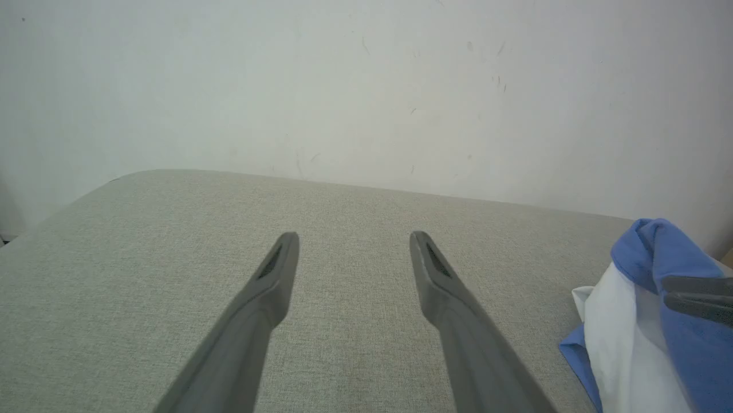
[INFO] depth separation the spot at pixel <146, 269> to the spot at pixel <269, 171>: 40 centimeters
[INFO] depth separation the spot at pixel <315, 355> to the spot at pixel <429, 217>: 21 centimeters
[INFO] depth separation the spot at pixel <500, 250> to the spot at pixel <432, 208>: 8 centimeters
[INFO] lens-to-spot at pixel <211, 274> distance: 27 centimeters
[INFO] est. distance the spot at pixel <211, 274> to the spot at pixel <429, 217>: 29 centimeters
